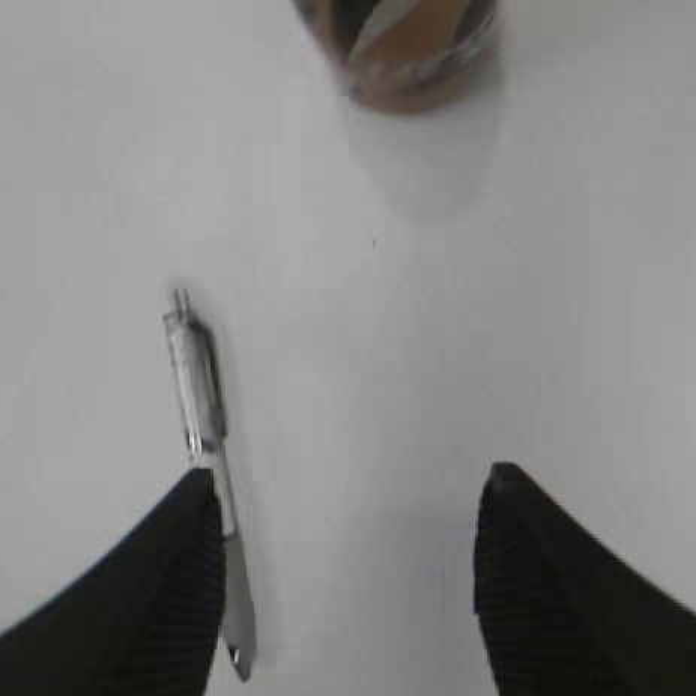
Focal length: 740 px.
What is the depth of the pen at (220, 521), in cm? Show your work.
Physical size ≈ 14.7 cm
Opposite edges: (182, 291), (247, 679)
Size in pixels = √((247 - 182)² + (679 - 291)²) = 393 px
Depth = focal length × physical size / size in pixels = 740 × 14.7 / 393 = 27.7 cm
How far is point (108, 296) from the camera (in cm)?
27.9
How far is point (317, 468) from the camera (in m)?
0.271
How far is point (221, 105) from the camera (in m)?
0.270
